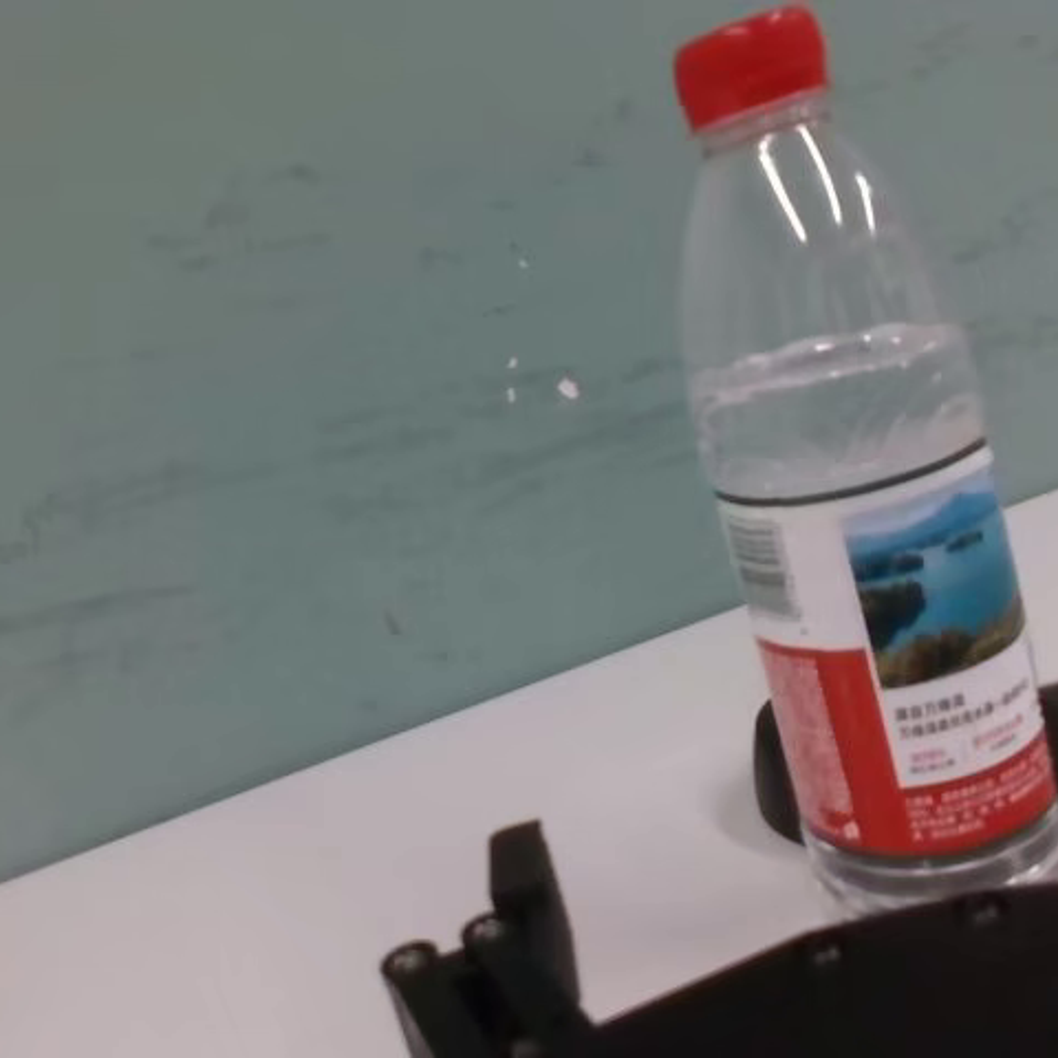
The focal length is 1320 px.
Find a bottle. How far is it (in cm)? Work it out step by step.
Pixel: (832, 380)
Endpoints: (713, 484), (980, 429)
Apparent size = √((980 − 713)² + (484 − 429)²) = 273 px
True size ≈ 5.9 cm
Depth = focal length × true size ÷ apparent size = 1320 × 5.9 ÷ 273 = 28.5 cm
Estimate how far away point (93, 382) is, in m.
0.525
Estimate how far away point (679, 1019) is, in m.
0.133
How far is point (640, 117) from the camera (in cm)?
57.4
